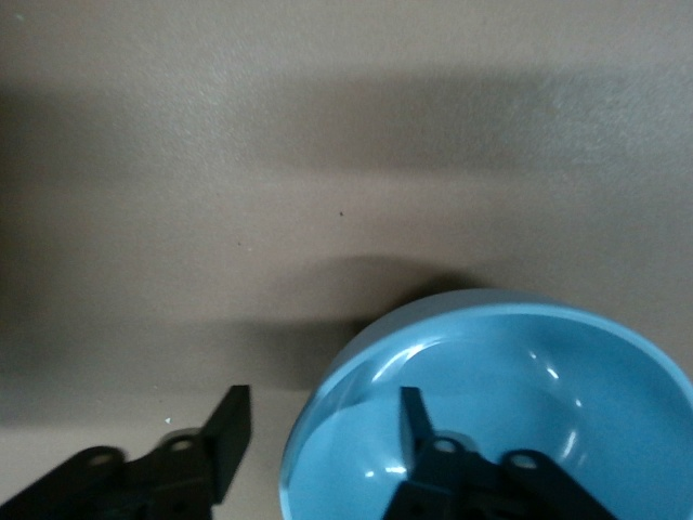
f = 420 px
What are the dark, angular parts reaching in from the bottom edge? They are the fingers of the gripper.
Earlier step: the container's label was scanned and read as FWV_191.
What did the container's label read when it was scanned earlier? FWV_191
What's the spatial distance between pixel (x=384, y=121) and the blue bowl at (x=521, y=378)? 4.5 in
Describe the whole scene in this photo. A shiny light blue bowl sits on a plain greyish-beige surface at the lower right, partly cut off by the edge of the photo. Two black gripper fingers reach in from the bottom, one of them over the bowl. Soft shadows fall across the otherwise mostly bare surface.
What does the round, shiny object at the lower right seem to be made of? Glazed ceramic or glossy plastic
